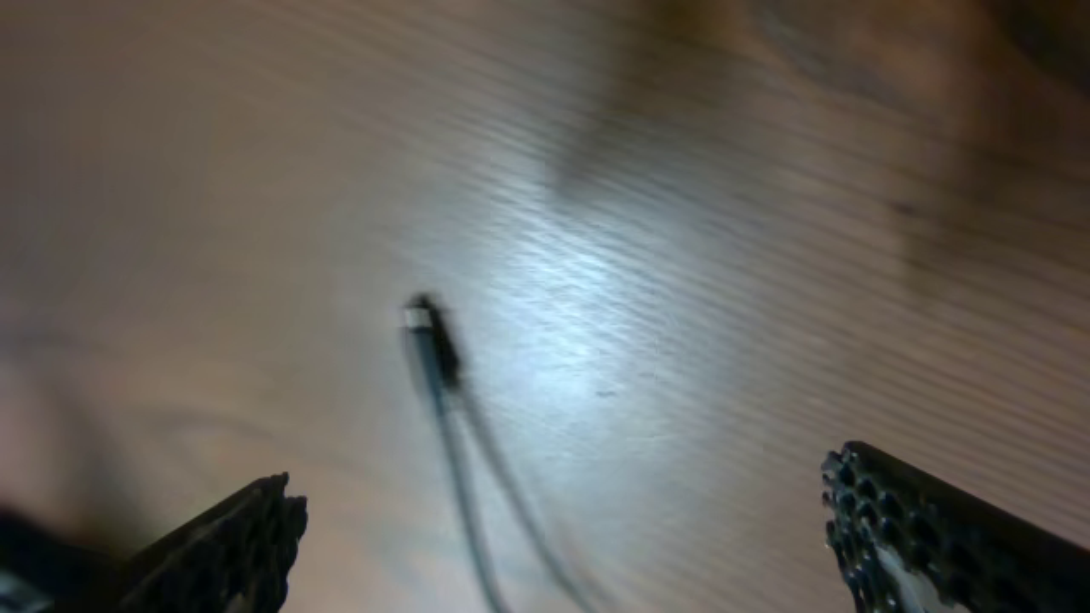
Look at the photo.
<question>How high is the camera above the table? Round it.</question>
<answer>about 13 centimeters</answer>
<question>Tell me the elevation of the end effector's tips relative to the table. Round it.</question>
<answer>about 7 centimeters</answer>
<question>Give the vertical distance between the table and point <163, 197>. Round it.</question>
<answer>about 0 centimeters</answer>
